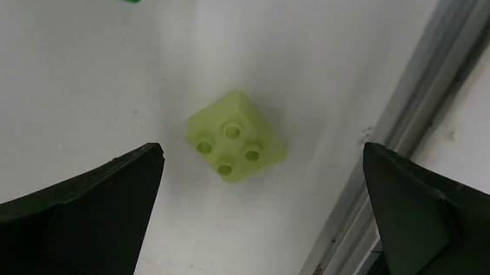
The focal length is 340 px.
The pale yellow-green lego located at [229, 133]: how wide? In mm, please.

Roughly 36 mm

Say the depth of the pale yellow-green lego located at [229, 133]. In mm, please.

Roughly 157 mm

